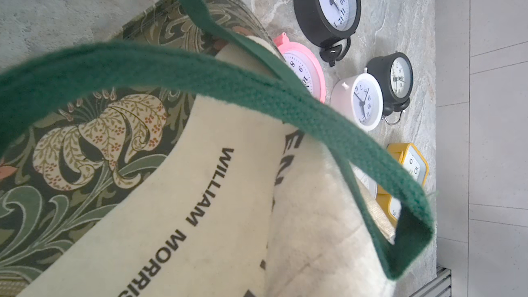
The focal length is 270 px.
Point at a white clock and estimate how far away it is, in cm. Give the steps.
Position in the image: (357, 98)
Opposite edges: (338, 81), (382, 113)
Size in the image = √((382 − 338)² + (113 − 81)²) = 54 px
Physical size ≈ 9.5 cm
Depth = focal length × physical size ÷ size in the image = 270 × 9.5 ÷ 54 = 47.5 cm
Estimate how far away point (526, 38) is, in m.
0.54
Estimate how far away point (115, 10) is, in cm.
26.7
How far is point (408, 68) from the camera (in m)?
0.50
